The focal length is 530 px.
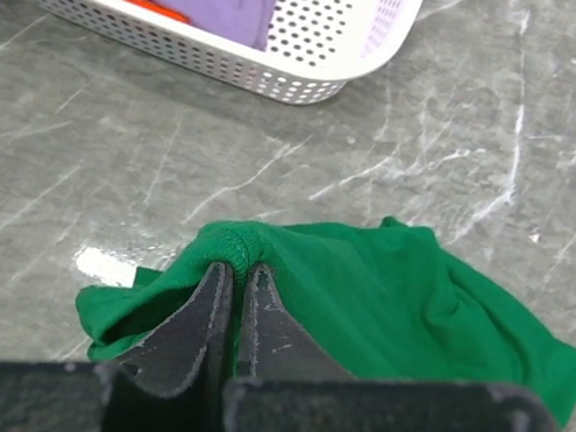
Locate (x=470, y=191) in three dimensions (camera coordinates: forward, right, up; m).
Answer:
(0.464, 0.157, 0.021)

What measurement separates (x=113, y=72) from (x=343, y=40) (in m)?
0.20

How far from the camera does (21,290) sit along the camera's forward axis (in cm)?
37.8

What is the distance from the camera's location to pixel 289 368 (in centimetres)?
7.8

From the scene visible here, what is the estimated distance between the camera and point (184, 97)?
0.45 meters

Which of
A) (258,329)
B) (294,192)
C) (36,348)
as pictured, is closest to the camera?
(258,329)

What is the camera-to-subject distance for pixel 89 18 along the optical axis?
1.355ft

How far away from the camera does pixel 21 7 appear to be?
1.460 feet

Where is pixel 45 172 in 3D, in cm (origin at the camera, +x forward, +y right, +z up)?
(40.7, -18.9, 3.4)

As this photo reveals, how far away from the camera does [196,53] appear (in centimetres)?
40.4

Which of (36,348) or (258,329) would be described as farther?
(36,348)

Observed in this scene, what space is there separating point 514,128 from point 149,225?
0.34 m

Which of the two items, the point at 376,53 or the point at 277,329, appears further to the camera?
the point at 376,53

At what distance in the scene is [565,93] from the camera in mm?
514

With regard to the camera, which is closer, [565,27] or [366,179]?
[366,179]

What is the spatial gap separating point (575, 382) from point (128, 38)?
42.6 cm

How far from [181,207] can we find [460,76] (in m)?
0.28

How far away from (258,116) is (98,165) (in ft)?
0.45

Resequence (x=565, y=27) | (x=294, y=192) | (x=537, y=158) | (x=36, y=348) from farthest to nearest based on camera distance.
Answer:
(x=565, y=27)
(x=537, y=158)
(x=294, y=192)
(x=36, y=348)

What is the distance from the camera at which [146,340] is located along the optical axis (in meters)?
0.09

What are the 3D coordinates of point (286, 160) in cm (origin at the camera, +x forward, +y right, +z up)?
(44.4, -0.2, 4.6)

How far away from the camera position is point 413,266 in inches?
15.73

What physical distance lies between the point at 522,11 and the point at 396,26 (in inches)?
8.53
